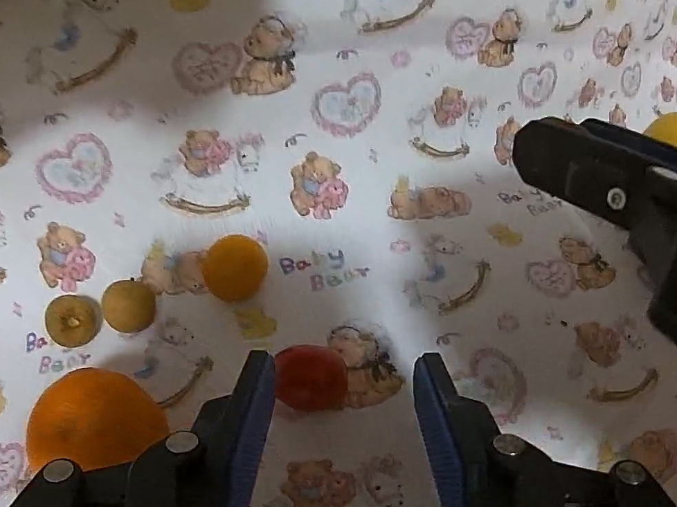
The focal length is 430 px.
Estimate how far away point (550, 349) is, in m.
0.158
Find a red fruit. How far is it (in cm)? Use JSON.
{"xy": [311, 378], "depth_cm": 13.6}
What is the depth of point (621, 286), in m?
0.182
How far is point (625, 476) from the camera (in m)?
0.058
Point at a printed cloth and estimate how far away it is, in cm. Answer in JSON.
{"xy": [342, 103], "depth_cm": 19.4}
